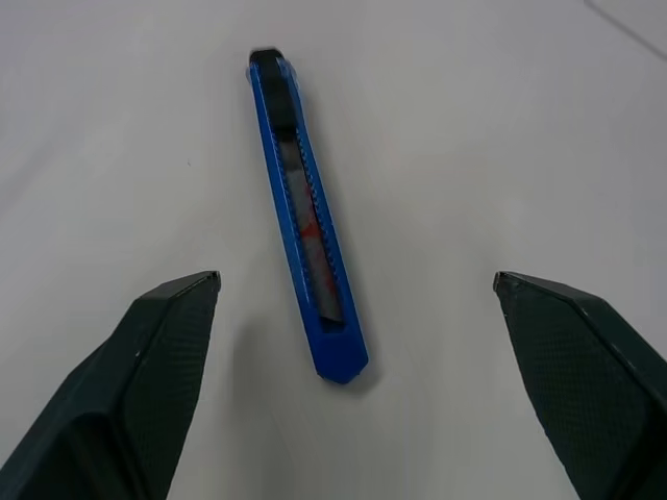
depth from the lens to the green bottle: not in the image
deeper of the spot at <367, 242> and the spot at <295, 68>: the spot at <295, 68>
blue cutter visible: true
